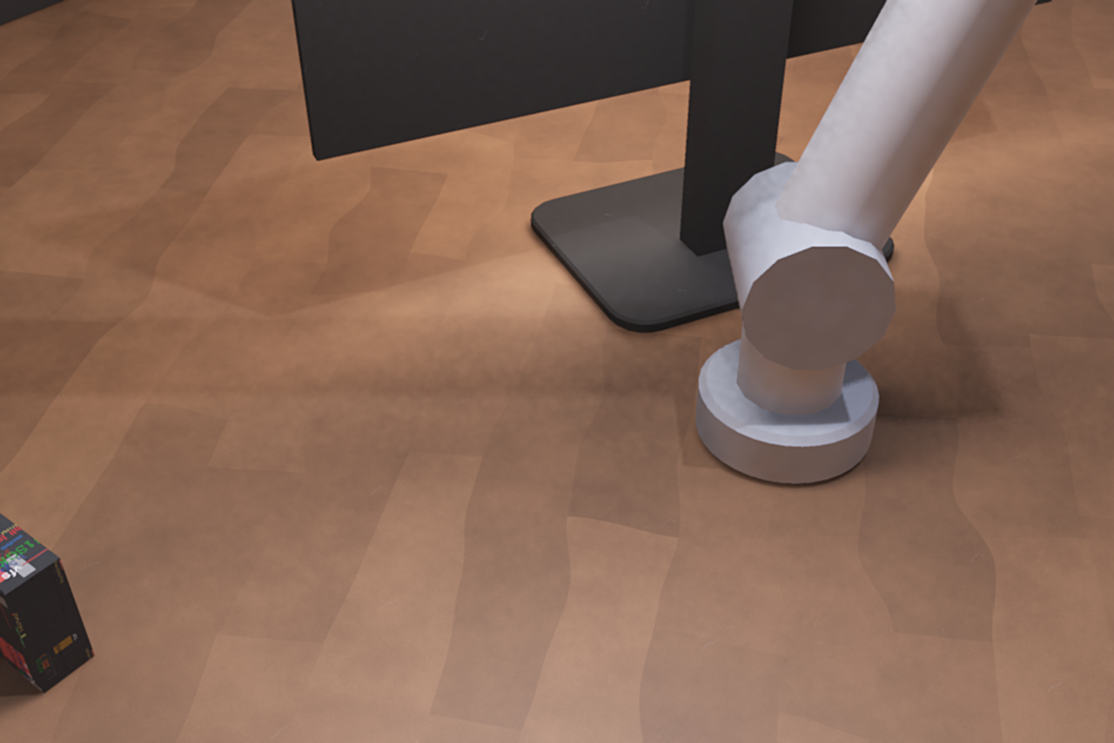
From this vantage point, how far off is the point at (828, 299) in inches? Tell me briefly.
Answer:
It's about 24.6 in away.
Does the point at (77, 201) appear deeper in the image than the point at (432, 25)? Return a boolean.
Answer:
true
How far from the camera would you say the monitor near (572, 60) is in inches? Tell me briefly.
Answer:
Depth: 29.8 in.
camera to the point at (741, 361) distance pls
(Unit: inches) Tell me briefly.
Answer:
I'd estimate 27.4 in.
